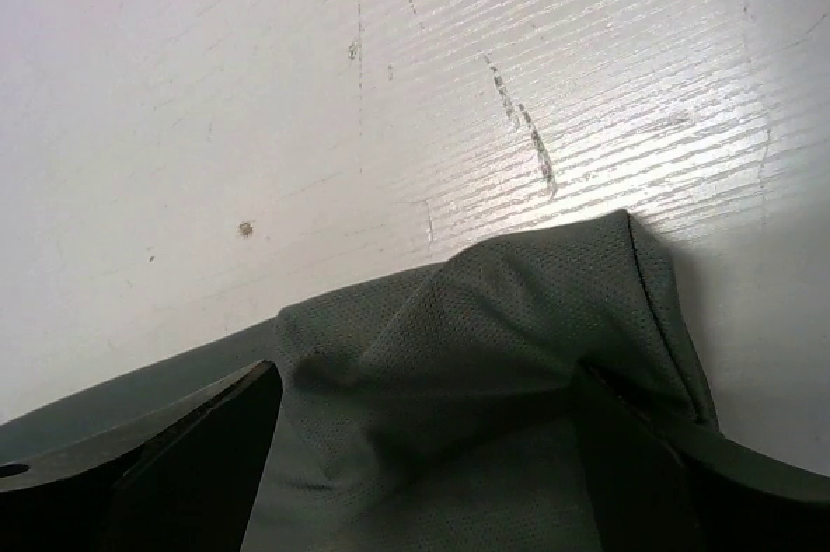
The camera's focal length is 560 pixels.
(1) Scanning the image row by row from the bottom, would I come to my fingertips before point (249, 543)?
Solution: No.
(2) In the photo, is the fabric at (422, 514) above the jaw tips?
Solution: No.
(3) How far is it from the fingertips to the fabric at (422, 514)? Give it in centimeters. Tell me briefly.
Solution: Measured from the fingertips, the fabric at (422, 514) is 5.2 cm away.
